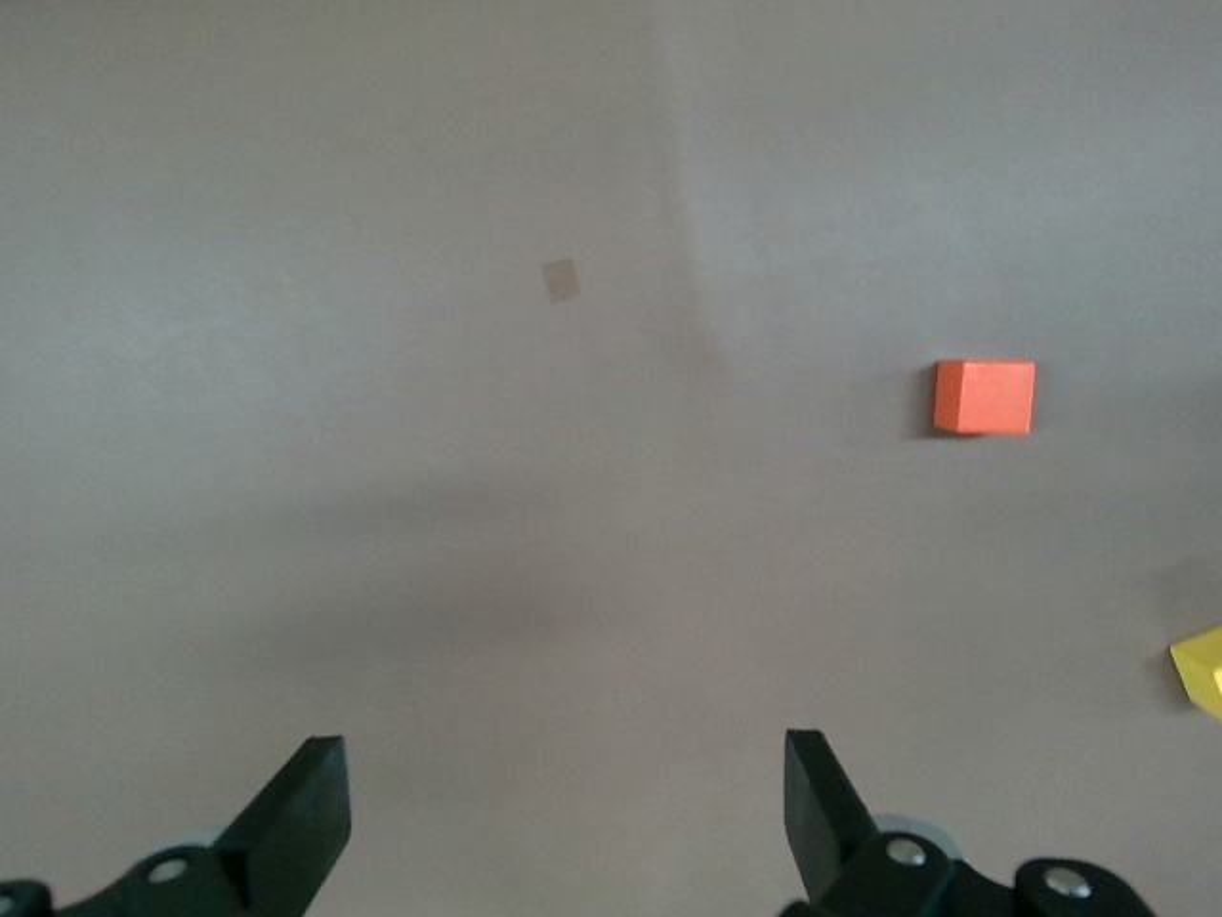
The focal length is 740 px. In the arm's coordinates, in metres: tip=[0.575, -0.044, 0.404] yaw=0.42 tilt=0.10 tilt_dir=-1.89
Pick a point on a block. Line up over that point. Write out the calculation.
Block: at (986, 396)
Where the gripper would land: (641, 459)
Error right in the image ≈ 0.237 m
Error up in the image ≈ 0.048 m
Image right, in the arm's axes = (cos(yaw), sin(yaw)) = (cos(0.42), sin(0.42)) = (0.913, 0.408)
Image up, in the arm's axes = (-sin(yaw), cos(yaw)) = (-0.408, 0.913)
Move = error right · image right + error up · image up = 0.237 · (0.913, 0.408) + 0.048 · (-0.408, 0.913) = (0.197, 0.141) m
New position = tip + move = (0.575, -0.044) + (0.197, 0.141) = (0.772, 0.097) m
Distance to move = √(0.197² + 0.141²) = 0.242 m
Already lined up (within 0.02 m)? 0.242 ≥ 0.02, so no
